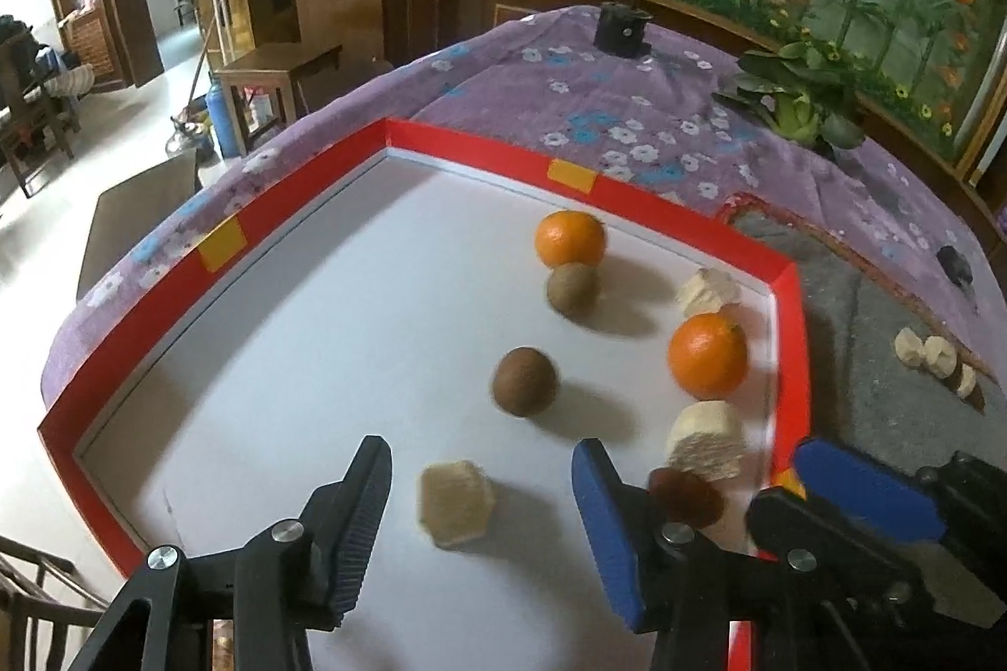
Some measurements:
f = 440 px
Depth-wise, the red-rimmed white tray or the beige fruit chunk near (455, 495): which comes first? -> beige fruit chunk
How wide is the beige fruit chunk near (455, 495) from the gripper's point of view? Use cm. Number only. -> 2.2
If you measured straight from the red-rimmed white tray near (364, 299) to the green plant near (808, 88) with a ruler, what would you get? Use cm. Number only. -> 47.2
